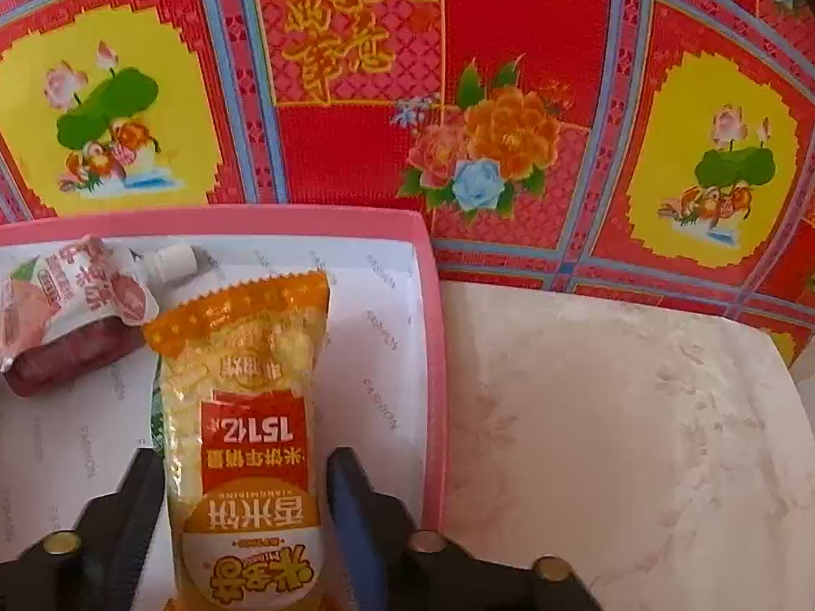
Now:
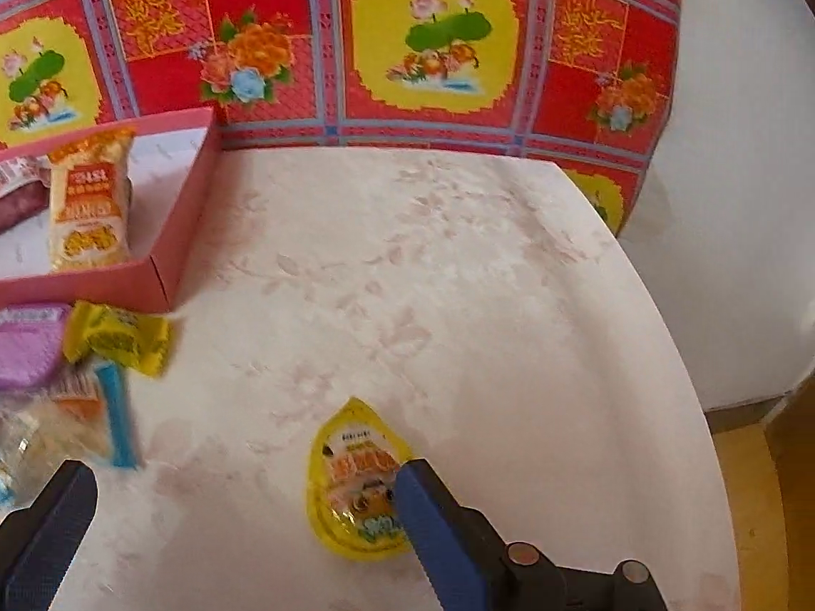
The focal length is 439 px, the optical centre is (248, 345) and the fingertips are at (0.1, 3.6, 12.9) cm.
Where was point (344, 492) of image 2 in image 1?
out of view
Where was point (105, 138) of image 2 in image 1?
[268, 306]
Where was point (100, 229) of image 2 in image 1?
[282, 553]
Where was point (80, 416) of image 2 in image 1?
out of view
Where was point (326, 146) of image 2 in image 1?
[554, 291]
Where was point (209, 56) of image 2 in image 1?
[429, 126]
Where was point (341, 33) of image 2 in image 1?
[628, 137]
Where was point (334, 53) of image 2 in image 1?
[611, 163]
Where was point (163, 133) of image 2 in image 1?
[326, 237]
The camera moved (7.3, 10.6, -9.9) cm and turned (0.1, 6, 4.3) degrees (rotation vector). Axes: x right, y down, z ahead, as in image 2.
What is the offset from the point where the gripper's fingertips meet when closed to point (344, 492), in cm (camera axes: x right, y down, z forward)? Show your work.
Same point in image 1: out of view, so can't triangulate
Depth ~ 11.1 cm
Right of the camera ~ 2.6 cm
Down from the camera ~ 3.9 cm
From the fingertips = (right, down, depth) - fingertips = (2.6, 3.9, 11.1) - (0.1, 3.6, 12.9) = (2.5, 0.3, -1.8) cm
Between the fingers? maybe
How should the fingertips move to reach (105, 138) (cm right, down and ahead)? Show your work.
Same point in image 1: (268, 306)
Lens distortion: too large to triangulate
Depth ~ 21.7 cm
Right of the camera ~ -8.0 cm
Down from the camera ~ -11.6 cm
From the fingertips = (right, down, depth) - fingertips = (-8.0, -11.6, 21.7) - (0.1, 3.6, 12.9) = (-8.1, -15.2, 8.8) cm
Between the fingers? no
